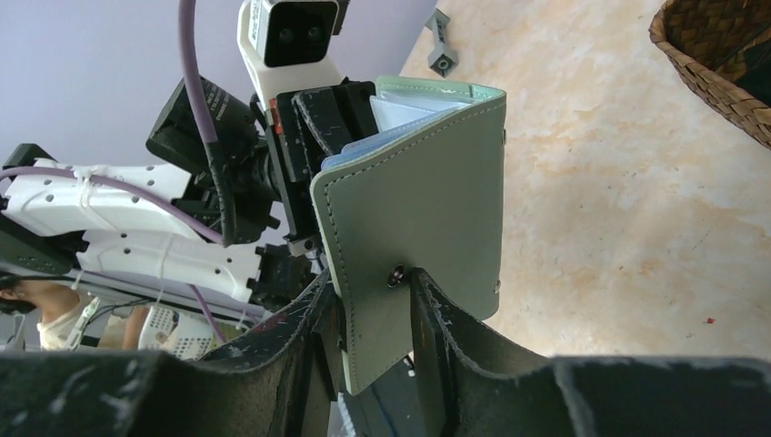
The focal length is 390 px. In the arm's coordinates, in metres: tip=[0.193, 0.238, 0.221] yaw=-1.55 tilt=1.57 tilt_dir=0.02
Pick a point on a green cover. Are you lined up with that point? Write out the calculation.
Green cover: at (408, 202)
Spot straight below the gripper: (642, 383)
Error right in the picture ≈ 0.033 m, after correcting for the viewing angle (in raw pixels, the point is left of the landing spot)
Error up in the picture ≈ 0.006 m
Picture right, in the arm's axes = (cos(yaw), sin(yaw)) = (cos(-1.55), sin(-1.55)) = (0.021, -1.000)
Picture up, in the arm's axes = (-sin(yaw), cos(yaw)) = (1.000, 0.021)
Move = error right × picture right + error up × picture up = 0.033 × (0.021, -1.000) + 0.006 × (1.000, 0.021) = (0.007, -0.033) m
Goal = tip + move = (0.193, 0.238) + (0.007, -0.033) = (0.200, 0.205) m
Distance to move = √(0.007² + (-0.033)²) = 0.034 m
Lined up (within 0.02 m)? 0.034 ≥ 0.02, so no
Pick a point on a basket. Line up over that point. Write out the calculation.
Basket: at (705, 31)
Spot straight below the gripper: (642, 383)
Error right in the picture ≈ 0.141 m
Error up in the picture ≈ 0.173 m
Picture right, in the arm's axes = (cos(yaw), sin(yaw)) = (cos(-1.55), sin(-1.55)) = (0.021, -1.000)
Picture up, in the arm's axes = (-sin(yaw), cos(yaw)) = (1.000, 0.021)
Move = error right × picture right + error up × picture up = 0.141 × (0.021, -1.000) + 0.173 × (1.000, 0.021) = (0.176, -0.137) m
Goal = tip + move = (0.193, 0.238) + (0.176, -0.137) = (0.369, 0.101) m
Distance to move = √(0.176² + (-0.137)²) = 0.223 m
Already lined up (within 0.02 m)? 0.223 ≥ 0.02, so no
